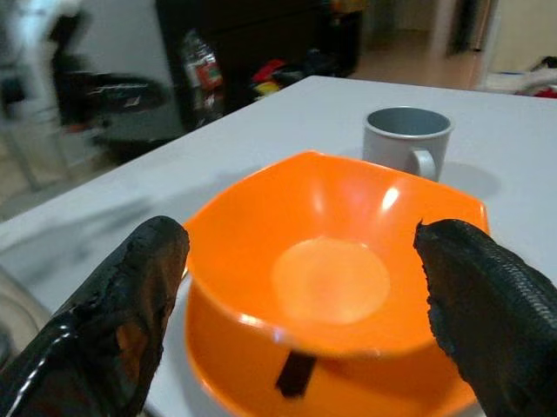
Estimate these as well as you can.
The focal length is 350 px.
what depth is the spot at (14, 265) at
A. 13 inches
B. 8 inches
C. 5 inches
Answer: A. 13 inches
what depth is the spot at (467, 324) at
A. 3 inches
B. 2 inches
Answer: A. 3 inches
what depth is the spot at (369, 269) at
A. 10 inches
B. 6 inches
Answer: A. 10 inches
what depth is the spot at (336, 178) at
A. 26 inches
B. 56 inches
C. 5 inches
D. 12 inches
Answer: D. 12 inches
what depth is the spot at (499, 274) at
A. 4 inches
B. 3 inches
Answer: B. 3 inches
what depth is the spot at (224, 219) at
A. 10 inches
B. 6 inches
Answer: A. 10 inches
